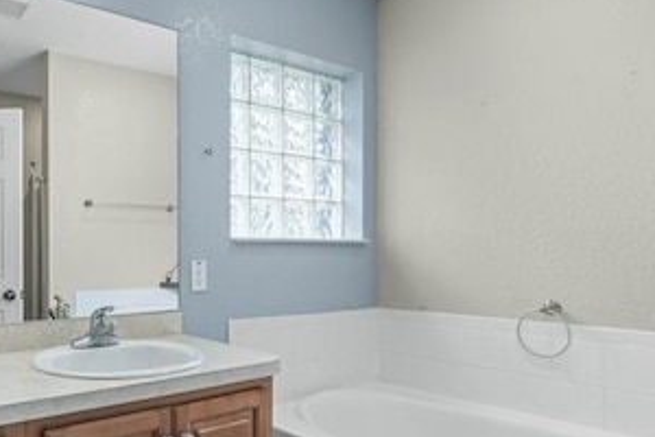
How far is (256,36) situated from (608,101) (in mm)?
1359

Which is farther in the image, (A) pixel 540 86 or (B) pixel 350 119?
(B) pixel 350 119

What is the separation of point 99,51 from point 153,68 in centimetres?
22

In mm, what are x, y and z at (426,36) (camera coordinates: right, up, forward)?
(417, 868, 2838)

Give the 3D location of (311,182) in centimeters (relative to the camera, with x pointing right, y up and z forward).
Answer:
(-12, 18, 283)

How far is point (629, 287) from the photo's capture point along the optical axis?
7.55 ft

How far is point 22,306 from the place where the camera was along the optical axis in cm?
152

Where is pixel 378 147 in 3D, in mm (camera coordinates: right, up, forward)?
(214, 364, 2987)

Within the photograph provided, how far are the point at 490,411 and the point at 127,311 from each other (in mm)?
1606

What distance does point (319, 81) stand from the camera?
114 inches

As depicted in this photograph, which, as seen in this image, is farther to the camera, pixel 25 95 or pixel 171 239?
pixel 171 239

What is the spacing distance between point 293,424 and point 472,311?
39.9 inches

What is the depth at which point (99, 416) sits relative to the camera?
3.73 feet

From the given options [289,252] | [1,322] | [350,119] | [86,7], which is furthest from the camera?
[350,119]

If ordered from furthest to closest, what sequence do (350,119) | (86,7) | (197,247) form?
(350,119)
(197,247)
(86,7)

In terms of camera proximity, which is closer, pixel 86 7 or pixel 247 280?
pixel 86 7

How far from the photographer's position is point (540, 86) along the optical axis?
2515mm

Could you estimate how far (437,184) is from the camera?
2.78m

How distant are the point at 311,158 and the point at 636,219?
4.32 feet

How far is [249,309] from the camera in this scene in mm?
2295

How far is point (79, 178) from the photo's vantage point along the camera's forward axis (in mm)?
1707

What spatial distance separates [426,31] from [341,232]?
105 cm

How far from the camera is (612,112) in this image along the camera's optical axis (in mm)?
2361
